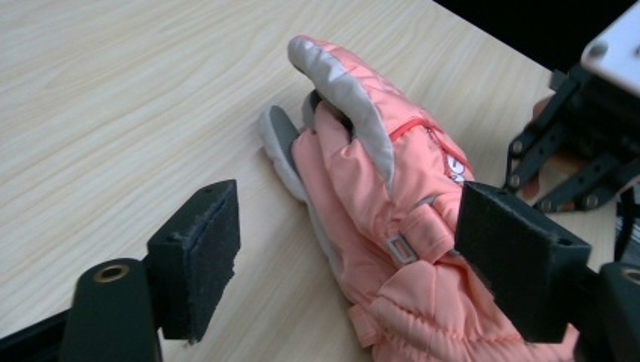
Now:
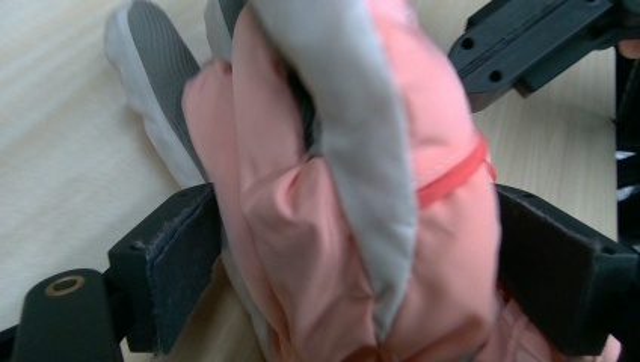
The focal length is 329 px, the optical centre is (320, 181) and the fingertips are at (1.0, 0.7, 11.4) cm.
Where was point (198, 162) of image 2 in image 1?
[300, 178]
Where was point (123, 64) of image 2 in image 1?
[266, 136]
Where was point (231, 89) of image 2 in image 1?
[316, 140]
